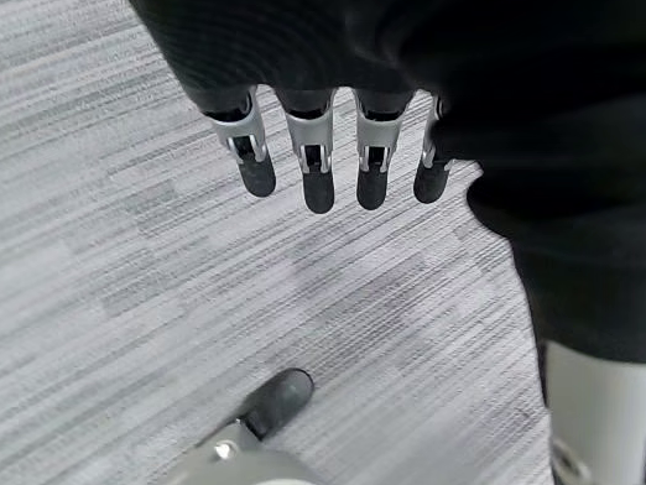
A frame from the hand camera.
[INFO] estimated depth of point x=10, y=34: 56.9 centimeters
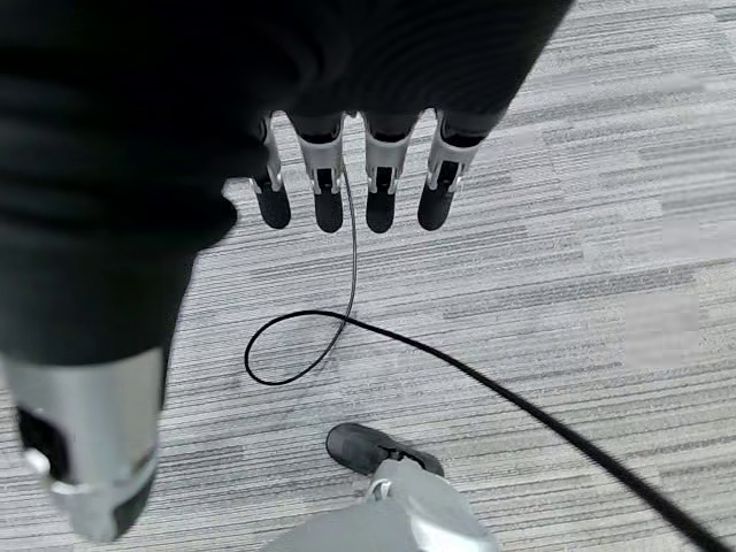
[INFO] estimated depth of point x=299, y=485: 55.8 centimeters
